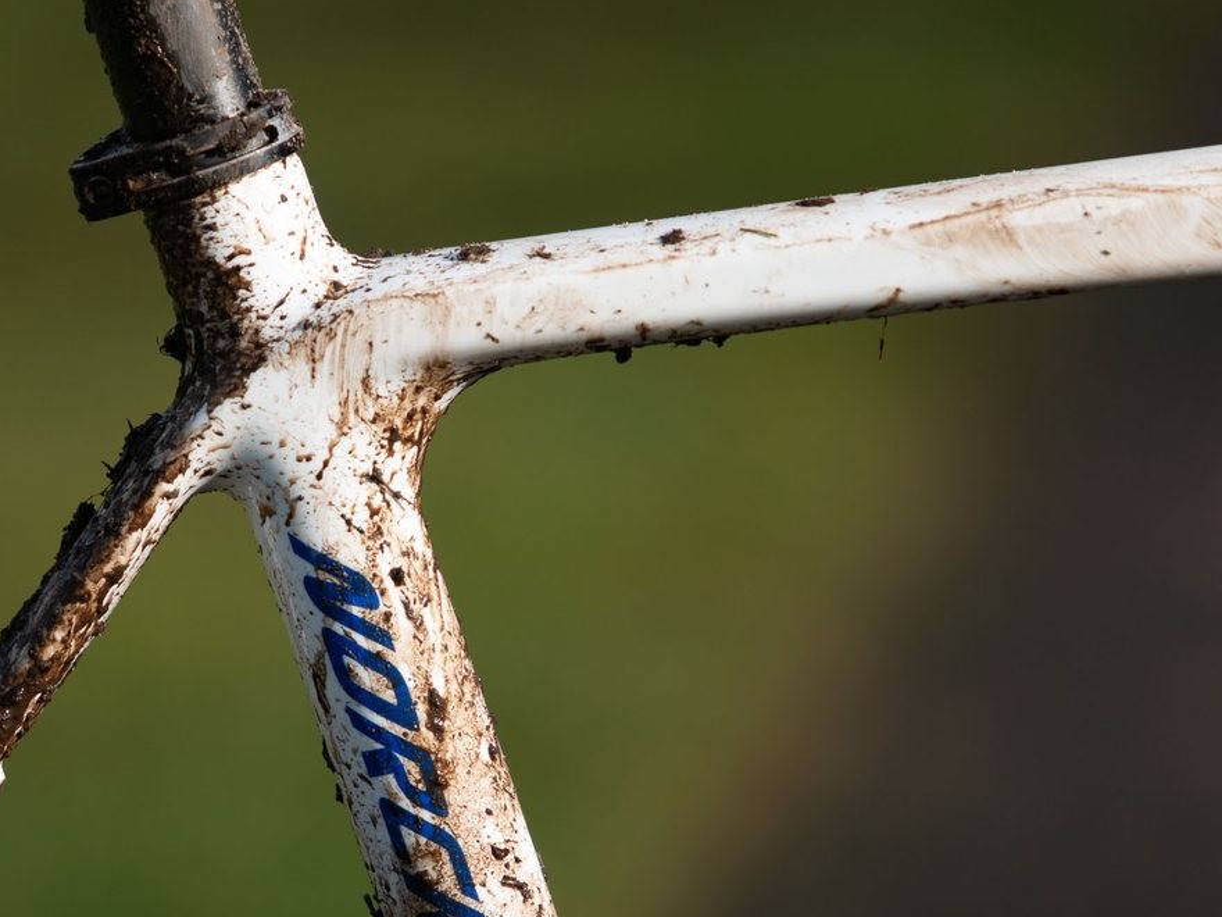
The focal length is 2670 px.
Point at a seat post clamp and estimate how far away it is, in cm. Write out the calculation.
Position in the image: (183, 159)
Opposite edges: (77, 193), (297, 124)
Apparent size = √((297 - 77)² + (193 - 124)²) = 231 px
True size ≈ 4.3 cm
Distance from the camera = focal length × true size / apparent size = 2670 × 4.3 / 231 = 49.7 cm
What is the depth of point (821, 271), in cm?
48.7
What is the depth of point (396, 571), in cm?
50.4
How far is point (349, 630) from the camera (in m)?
0.503
